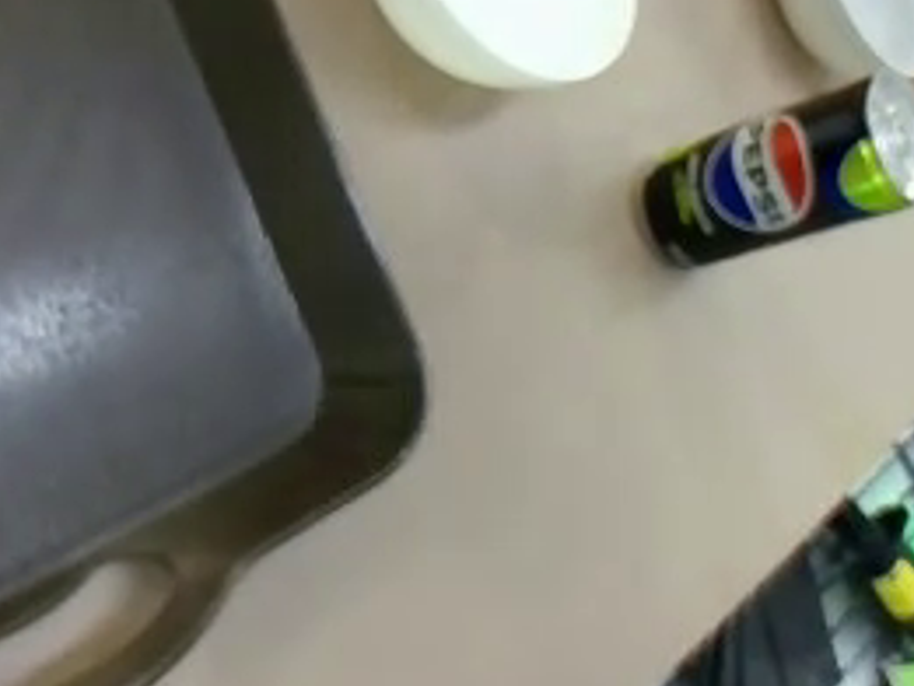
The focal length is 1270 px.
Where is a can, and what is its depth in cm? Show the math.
Pixel: (845, 155)
Endpoints: (771, 117), (810, 233)
Size in pixels = √((810 - 771)² + (233 - 117)²) = 122 px
True size ≈ 4.5 cm
Depth = focal length · true size / size in pixels = 1270 · 4.5 / 122 = 46.8 cm
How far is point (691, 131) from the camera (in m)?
0.542
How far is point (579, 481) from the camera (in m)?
0.444
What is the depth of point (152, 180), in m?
0.367
